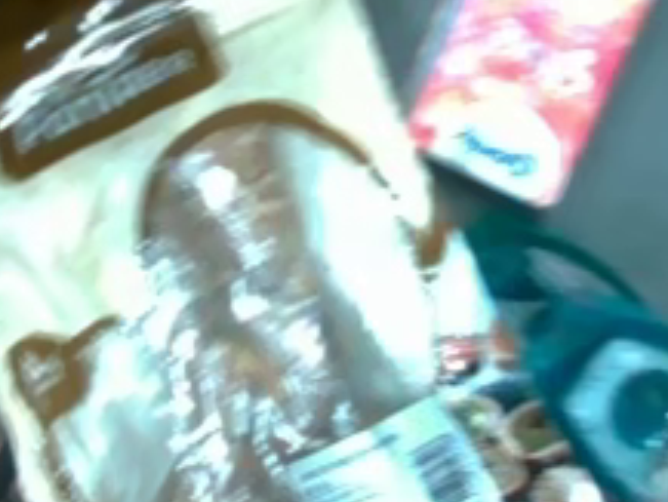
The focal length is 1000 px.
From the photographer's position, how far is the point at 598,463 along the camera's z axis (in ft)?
0.697

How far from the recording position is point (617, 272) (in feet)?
1.105

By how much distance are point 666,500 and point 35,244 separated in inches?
7.12

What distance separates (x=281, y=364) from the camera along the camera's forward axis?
27.5 centimetres

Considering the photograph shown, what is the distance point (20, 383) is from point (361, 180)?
112 mm

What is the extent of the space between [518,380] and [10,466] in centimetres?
16.6

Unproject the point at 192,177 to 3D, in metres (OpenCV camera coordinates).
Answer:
(-0.039, -0.020, 0.277)

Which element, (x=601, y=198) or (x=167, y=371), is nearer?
(x=167, y=371)

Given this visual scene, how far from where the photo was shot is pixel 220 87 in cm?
28.0

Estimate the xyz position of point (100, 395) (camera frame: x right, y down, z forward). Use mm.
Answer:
(-65, 40, 282)

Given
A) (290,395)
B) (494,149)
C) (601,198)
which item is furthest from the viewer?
(601,198)

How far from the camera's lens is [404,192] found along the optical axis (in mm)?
281

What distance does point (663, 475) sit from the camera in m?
0.195

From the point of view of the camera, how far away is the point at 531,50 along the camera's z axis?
29.2 cm

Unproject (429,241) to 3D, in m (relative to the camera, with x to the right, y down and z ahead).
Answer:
(0.027, -0.003, 0.280)

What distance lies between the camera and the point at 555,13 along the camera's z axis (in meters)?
0.290

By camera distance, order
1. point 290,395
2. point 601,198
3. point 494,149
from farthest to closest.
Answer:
point 601,198, point 494,149, point 290,395

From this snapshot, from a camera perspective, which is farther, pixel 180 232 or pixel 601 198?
pixel 601 198

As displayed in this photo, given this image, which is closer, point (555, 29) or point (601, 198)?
point (555, 29)

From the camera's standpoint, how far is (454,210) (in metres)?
0.323

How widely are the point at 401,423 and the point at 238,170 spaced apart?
0.082 m

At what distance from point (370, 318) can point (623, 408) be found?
0.087 m

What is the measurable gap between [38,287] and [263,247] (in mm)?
65
